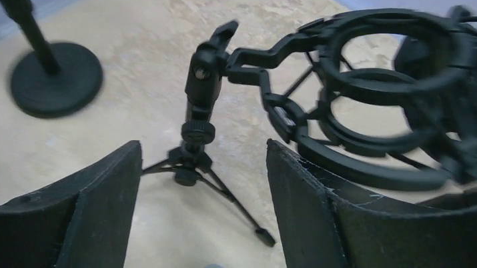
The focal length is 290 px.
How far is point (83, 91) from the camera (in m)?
0.342
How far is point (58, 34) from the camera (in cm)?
39.8
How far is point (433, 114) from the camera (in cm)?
10.3
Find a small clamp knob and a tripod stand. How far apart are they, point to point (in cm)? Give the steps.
Small clamp knob: at (197, 131), depth ≈ 18.6 cm
Tripod stand: at (187, 161), depth ≈ 26.3 cm
Difference in the image plane ≈ 3.4 cm
Depth difference = 26.3 − 18.6 = 7.7 cm
Total distance = √(difference in the image plane² + depth difference²) = √(3.4² + 7.7²) = 8.4 cm
